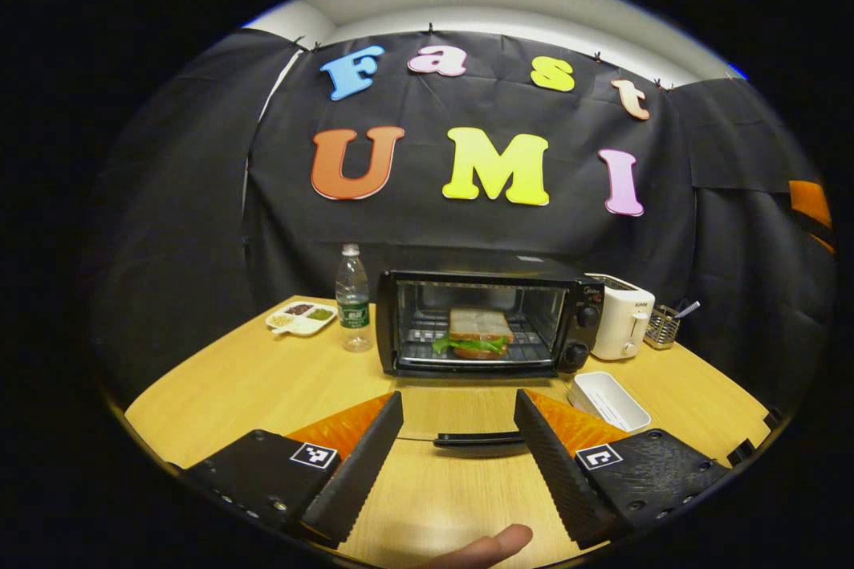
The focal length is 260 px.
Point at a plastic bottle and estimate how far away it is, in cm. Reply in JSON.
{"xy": [351, 281], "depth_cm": 40.4}
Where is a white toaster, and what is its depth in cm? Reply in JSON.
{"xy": [629, 302], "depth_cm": 38.9}
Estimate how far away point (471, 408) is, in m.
0.316
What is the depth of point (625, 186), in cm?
69.5
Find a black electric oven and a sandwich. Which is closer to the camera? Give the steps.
Black electric oven: at (437, 281), depth ≈ 32.6 cm
Sandwich: at (479, 335), depth ≈ 38.4 cm
Depths: 32.6 < 38.4
Closer: black electric oven
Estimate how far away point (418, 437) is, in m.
0.254
